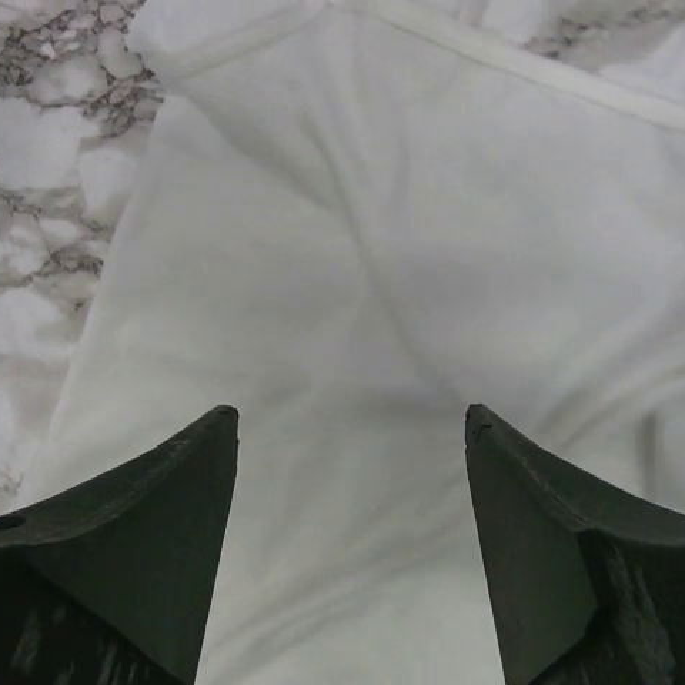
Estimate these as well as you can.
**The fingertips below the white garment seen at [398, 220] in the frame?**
Yes

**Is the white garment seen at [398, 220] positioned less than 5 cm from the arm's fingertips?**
No

